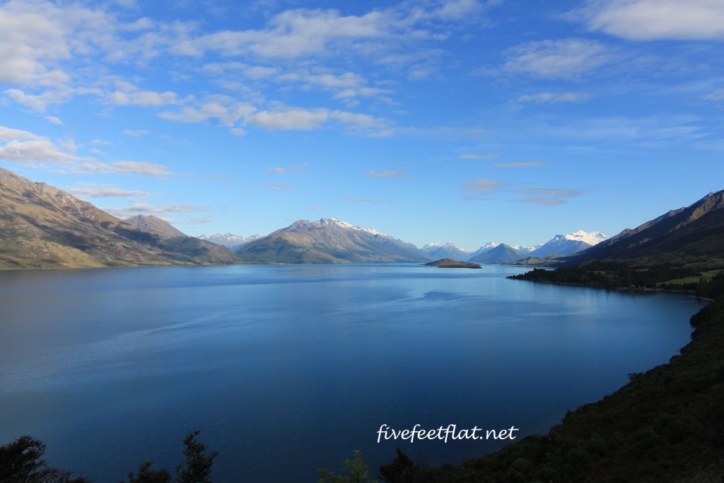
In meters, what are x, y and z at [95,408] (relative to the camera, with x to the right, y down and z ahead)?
(-24.32, 15.21, 39.38)

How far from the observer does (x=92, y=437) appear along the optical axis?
33.5m

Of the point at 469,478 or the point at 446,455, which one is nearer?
the point at 469,478

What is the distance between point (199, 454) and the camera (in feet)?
83.0

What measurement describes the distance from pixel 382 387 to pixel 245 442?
54.1ft

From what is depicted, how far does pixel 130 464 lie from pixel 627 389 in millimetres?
38973

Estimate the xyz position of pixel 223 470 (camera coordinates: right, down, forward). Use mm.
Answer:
(-9164, 15111, 28500)

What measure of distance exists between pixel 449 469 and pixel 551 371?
3051 centimetres

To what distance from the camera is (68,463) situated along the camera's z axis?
96.9ft

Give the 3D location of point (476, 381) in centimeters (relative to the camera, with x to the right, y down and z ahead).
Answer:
(1225, 1502, 4634)

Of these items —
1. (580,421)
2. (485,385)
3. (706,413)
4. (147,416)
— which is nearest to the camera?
(706,413)

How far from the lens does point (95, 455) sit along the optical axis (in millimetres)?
30828

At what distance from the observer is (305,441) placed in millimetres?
32312

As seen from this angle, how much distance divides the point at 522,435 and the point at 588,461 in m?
9.87

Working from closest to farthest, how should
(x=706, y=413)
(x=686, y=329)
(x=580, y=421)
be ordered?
(x=706, y=413), (x=580, y=421), (x=686, y=329)

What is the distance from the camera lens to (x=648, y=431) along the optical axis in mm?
24141

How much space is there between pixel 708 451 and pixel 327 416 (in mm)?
26207

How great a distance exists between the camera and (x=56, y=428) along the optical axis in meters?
35.1

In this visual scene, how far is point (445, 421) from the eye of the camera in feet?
117

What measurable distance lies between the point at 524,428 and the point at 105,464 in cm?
3053

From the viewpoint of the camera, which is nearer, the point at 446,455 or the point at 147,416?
the point at 446,455

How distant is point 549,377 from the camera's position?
48.0 m

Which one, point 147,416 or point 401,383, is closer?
point 147,416
